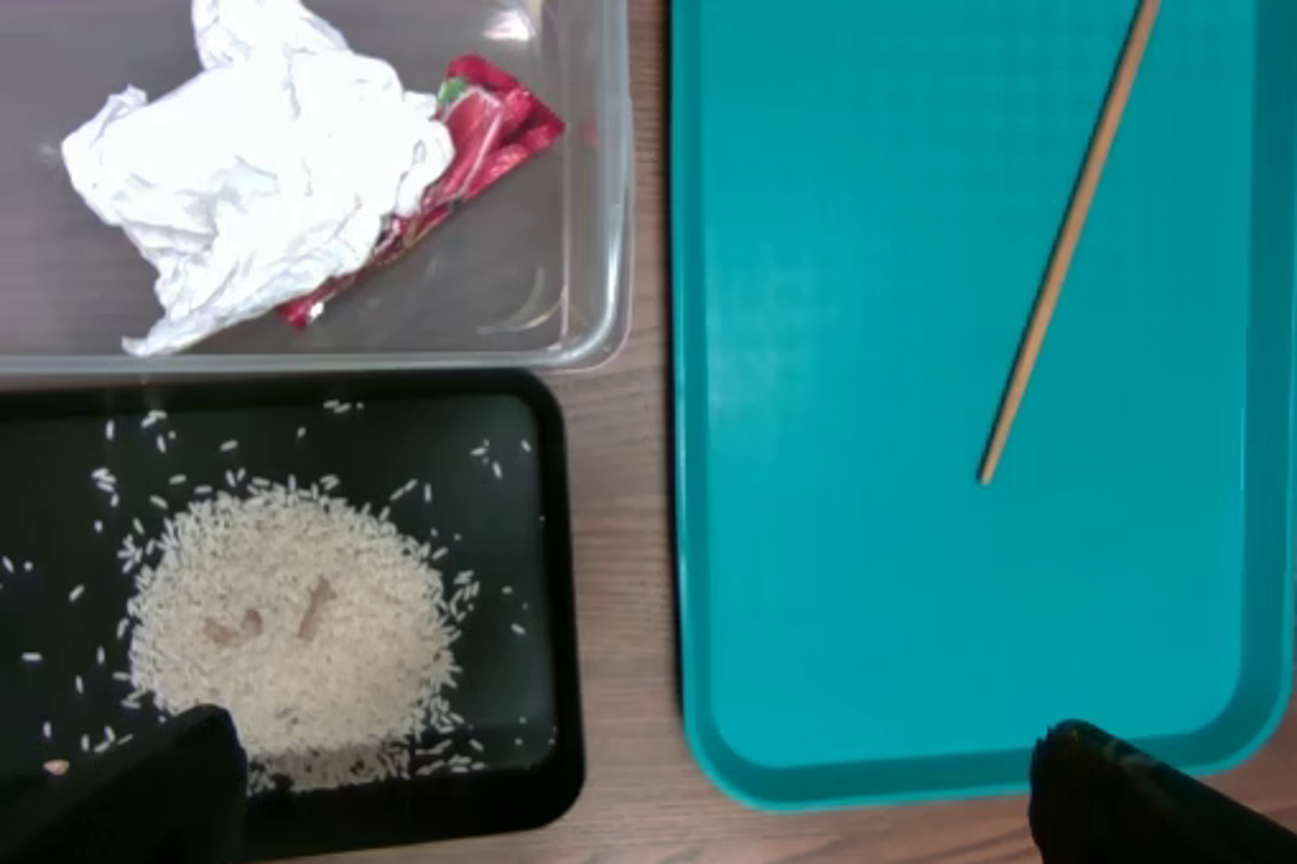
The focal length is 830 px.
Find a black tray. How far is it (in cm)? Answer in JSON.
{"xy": [3, 449], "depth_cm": 33.3}
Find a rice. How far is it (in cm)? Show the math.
Position in the image: (324, 666)
Opposite edges: (130, 660), (450, 615)
Size in pixels = √((450 - 130)² + (660 - 615)²) = 323 px
Actual size ≈ 13.3 cm
Distance from the camera = focal length × actual size / size in pixels = 830 × 13.3 / 323 = 34.2 cm
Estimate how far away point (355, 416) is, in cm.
35.0
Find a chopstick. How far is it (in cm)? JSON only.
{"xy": [1135, 49], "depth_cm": 38.4}
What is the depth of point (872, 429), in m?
0.381
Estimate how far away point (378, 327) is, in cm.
35.0
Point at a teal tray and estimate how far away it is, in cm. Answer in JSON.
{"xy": [926, 612], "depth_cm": 38.9}
